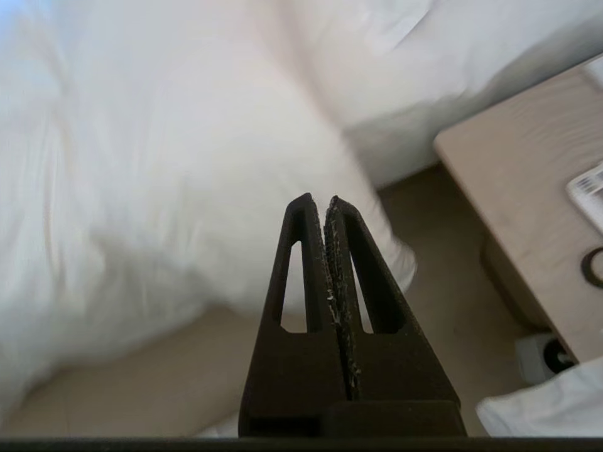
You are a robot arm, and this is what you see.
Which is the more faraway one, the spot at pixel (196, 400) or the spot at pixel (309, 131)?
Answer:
The spot at pixel (196, 400)
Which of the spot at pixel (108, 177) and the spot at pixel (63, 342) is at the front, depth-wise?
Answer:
The spot at pixel (108, 177)
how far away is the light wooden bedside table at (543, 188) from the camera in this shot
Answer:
~23.7 inches
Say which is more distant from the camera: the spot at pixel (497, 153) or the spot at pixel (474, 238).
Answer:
The spot at pixel (474, 238)
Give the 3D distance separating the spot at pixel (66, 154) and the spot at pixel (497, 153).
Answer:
~27.7 inches
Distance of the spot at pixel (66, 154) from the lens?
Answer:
~26.7 inches
